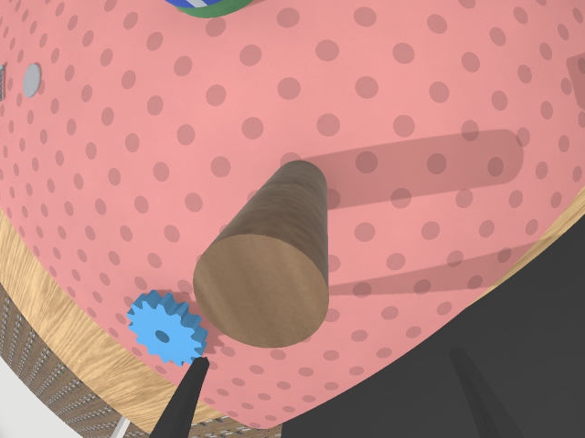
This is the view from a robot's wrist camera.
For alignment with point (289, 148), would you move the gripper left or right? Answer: left
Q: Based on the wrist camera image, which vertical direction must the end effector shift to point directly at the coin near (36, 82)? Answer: up
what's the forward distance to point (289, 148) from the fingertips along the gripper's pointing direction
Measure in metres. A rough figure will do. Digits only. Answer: 0.05
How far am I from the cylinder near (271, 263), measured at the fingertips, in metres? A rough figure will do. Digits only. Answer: 0.08
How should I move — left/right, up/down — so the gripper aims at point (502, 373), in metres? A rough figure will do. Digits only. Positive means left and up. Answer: [-0.23, -0.20]
